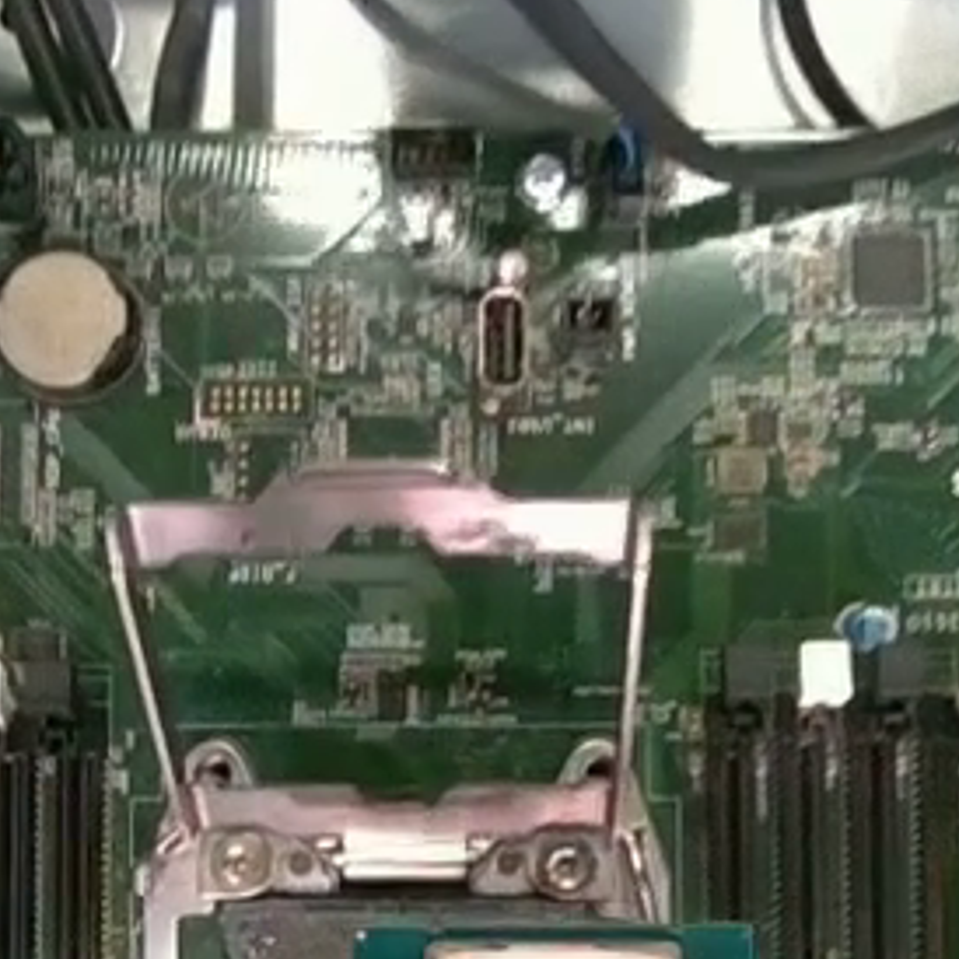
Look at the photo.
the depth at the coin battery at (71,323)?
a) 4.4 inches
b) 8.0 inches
b
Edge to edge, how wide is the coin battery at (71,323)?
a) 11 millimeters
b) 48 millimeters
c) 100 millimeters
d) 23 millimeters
d
